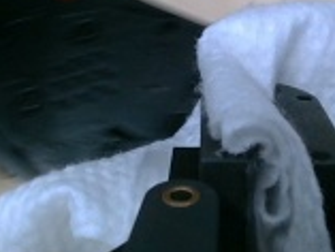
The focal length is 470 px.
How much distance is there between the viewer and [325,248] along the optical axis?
0.07 m

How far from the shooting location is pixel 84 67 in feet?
0.46

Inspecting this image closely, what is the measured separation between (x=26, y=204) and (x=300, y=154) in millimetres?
54

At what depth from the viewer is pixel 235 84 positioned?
0.280 feet

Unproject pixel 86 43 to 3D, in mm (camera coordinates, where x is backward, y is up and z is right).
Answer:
(-144, 25, -25)

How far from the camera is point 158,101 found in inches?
4.47

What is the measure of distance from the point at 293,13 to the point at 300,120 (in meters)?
0.02

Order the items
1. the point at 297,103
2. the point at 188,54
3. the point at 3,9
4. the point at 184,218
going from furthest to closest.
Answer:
1. the point at 3,9
2. the point at 188,54
3. the point at 297,103
4. the point at 184,218

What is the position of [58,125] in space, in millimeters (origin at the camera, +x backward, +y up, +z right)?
(-132, 1, -30)

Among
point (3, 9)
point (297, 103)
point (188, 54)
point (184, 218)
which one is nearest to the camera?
point (184, 218)

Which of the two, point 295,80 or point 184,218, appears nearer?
point 184,218

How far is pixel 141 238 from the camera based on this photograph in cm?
6.3

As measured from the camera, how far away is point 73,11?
0.15m

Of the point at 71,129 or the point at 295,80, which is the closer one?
the point at 295,80

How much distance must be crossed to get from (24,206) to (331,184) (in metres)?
0.06

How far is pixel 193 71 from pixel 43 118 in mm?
45

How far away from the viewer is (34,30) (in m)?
0.15

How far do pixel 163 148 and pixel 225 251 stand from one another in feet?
0.10

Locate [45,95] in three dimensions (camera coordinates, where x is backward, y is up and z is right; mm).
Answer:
(-138, 9, -35)

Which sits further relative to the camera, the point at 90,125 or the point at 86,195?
the point at 90,125

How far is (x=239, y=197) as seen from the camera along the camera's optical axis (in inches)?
2.99

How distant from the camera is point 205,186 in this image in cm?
7.3
